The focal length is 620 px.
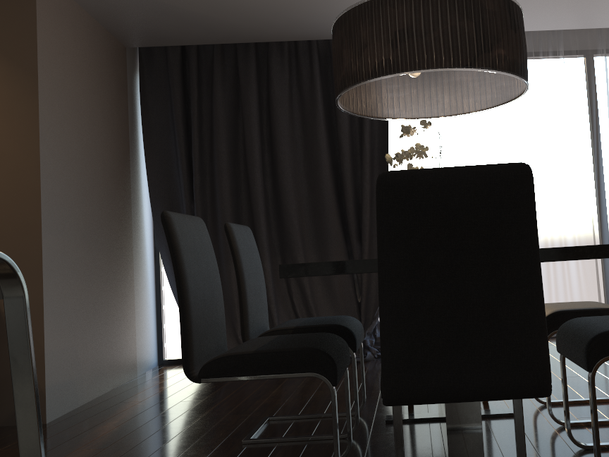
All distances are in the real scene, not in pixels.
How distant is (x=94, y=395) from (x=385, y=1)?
310 centimetres

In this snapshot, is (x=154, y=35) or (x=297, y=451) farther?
(x=154, y=35)

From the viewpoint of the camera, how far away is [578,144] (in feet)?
16.8

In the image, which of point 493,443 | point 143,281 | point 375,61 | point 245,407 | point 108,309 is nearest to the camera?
point 375,61

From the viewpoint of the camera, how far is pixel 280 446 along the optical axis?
105 inches

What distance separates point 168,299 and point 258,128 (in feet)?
5.33

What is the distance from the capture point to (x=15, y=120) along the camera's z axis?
143 inches

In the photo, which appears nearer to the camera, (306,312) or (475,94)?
(475,94)

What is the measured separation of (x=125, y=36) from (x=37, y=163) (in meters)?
1.57

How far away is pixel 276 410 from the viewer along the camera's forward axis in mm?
3340

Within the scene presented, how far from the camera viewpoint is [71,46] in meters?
4.06

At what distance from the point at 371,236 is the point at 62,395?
248 cm

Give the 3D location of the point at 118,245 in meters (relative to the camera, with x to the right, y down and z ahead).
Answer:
(-1.30, 0.12, 4.63)

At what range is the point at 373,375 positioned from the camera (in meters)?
4.07

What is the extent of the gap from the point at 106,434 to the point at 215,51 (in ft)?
10.3

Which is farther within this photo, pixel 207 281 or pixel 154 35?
pixel 154 35

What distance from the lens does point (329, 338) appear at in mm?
2287

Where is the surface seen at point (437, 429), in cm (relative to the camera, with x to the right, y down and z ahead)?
(58, 88, 268)

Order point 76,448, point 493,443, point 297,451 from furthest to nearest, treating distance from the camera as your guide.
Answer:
1. point 76,448
2. point 297,451
3. point 493,443

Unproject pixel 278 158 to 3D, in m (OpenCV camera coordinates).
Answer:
(-0.20, -0.57, 5.07)

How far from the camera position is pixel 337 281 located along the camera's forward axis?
16.6 ft

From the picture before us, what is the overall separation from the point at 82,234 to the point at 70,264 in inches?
10.0

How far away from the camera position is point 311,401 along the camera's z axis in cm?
347
